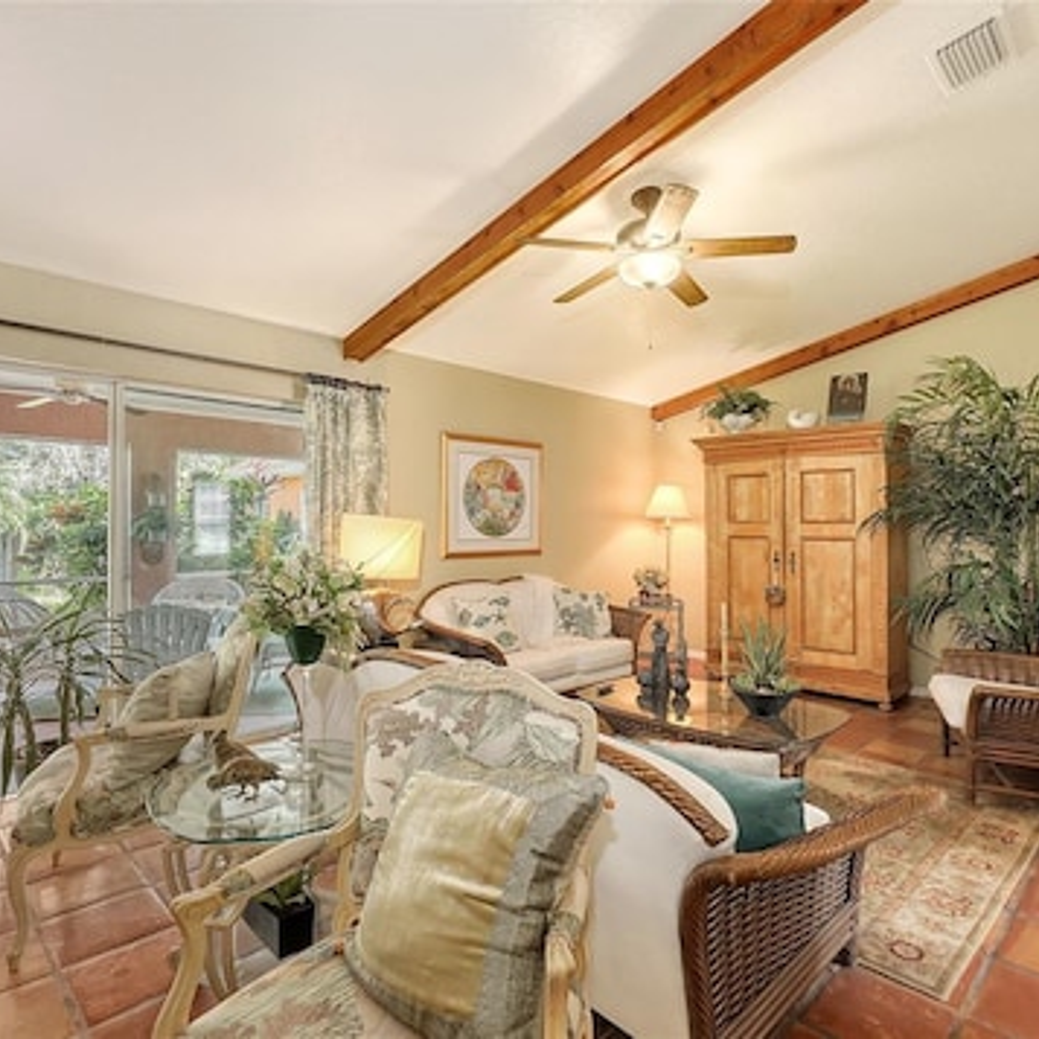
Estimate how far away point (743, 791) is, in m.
1.441
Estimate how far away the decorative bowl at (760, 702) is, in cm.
280.9
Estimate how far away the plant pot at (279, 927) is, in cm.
190.2
